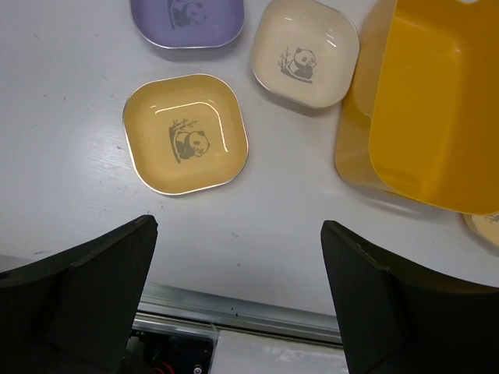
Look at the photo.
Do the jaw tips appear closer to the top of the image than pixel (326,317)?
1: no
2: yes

2

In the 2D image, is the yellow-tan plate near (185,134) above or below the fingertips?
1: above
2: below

1

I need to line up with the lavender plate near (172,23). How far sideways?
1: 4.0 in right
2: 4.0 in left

2

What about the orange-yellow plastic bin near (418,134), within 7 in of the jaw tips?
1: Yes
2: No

2

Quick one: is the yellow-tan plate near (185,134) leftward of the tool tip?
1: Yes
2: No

1

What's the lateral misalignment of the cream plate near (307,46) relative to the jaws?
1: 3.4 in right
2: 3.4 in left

1

